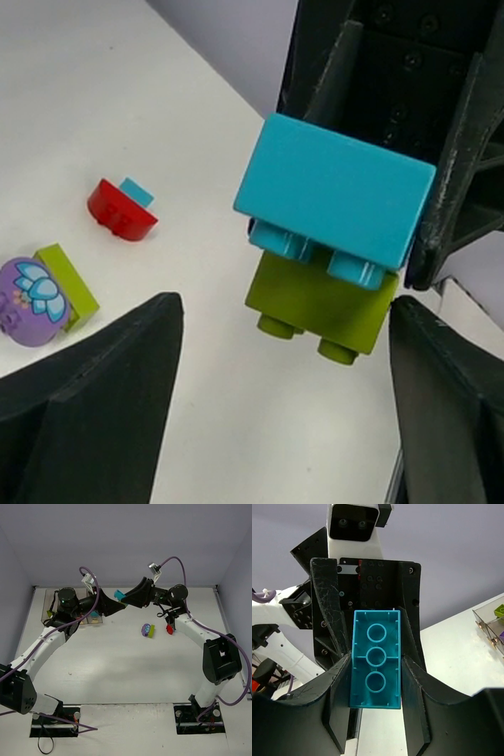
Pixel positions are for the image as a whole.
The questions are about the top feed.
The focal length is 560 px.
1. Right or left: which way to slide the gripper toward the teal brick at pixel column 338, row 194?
right
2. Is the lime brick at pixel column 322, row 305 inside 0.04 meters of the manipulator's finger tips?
yep
